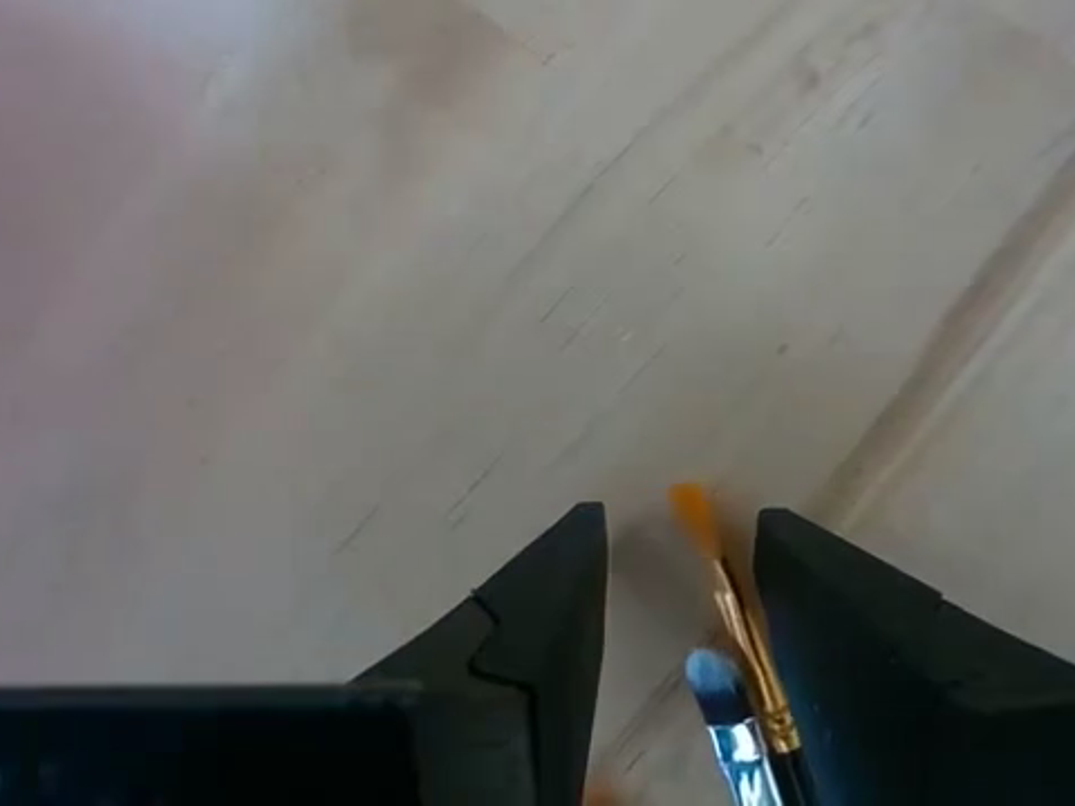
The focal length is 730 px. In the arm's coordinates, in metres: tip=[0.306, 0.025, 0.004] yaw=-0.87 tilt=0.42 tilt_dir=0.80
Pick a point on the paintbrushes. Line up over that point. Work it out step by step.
Paintbrushes: at (717, 681)
Where the gripper would land: (684, 536)
Error right in the picture ≈ 0.005 m
Error up in the picture ≈ -0.021 m
Picture right, in the arm's axes = (cos(yaw), sin(yaw)) = (cos(-0.87), sin(-0.87)) = (0.645, -0.764)
Picture up, in the arm's axes = (-sin(yaw), cos(yaw)) = (0.764, 0.645)
Move = error right × picture right + error up × picture up = 0.005 × (0.645, -0.764) + (-0.021) × (0.764, 0.645) = (-0.013, -0.017) m
New position = tip + move = (0.306, 0.025) + (-0.013, -0.017) = (0.293, 0.008) m
Distance to move = √((-0.013)² + (-0.017)²) = 0.021 m
Lined up before the move (within 0.02 m)? 0.021 ≥ 0.02, so no
